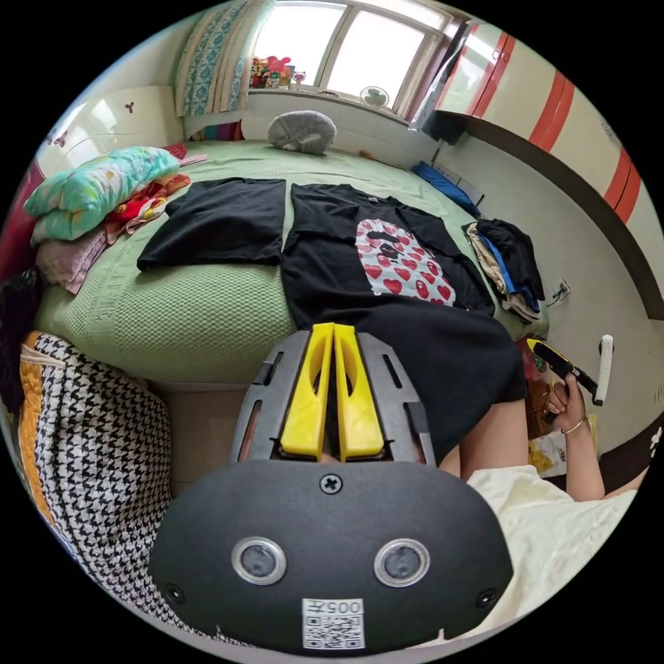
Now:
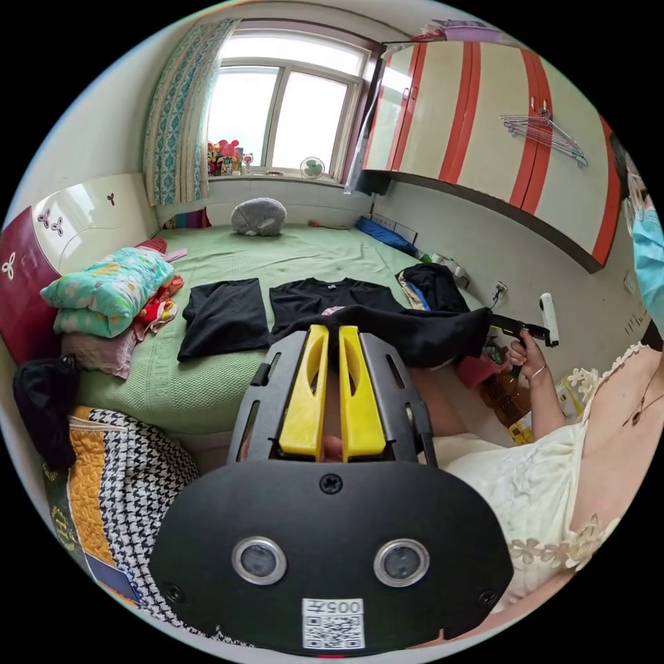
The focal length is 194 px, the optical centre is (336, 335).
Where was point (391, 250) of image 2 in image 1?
[451, 202]
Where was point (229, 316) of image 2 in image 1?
[228, 212]
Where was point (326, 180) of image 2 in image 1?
[389, 113]
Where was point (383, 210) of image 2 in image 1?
[448, 162]
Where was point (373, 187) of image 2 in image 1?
[443, 133]
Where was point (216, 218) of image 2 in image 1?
[252, 132]
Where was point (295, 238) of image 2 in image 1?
[342, 161]
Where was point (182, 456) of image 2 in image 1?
[144, 401]
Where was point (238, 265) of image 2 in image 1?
[263, 169]
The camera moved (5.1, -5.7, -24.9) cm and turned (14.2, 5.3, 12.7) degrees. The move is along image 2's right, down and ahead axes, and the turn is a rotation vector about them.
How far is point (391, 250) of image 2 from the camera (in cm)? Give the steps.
Match in image 1: (451, 202)
Lens distortion: too large to triangulate
Depth by eye ~ 168.3 cm
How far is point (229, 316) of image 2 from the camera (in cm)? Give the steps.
Match in image 1: (228, 212)
Lens distortion: too large to triangulate
Depth by eye ~ 61.1 cm
